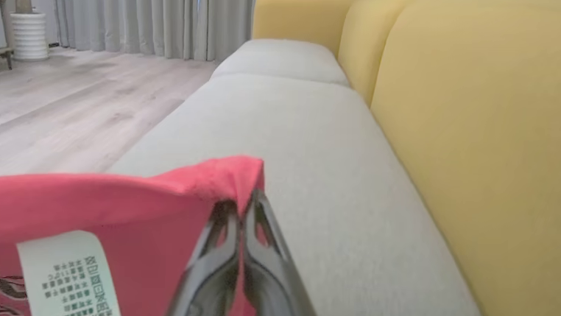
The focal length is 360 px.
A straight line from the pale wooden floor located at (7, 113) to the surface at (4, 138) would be 36cm long.
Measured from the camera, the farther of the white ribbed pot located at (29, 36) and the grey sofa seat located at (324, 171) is the white ribbed pot.
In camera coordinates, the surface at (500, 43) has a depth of 57cm.
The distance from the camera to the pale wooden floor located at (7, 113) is 165cm.
